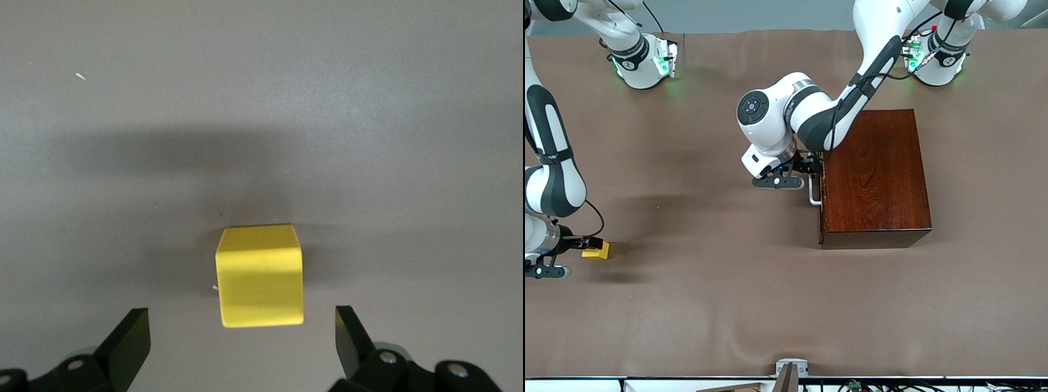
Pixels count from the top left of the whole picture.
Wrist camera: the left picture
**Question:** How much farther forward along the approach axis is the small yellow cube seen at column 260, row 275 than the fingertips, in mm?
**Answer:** 21 millimetres

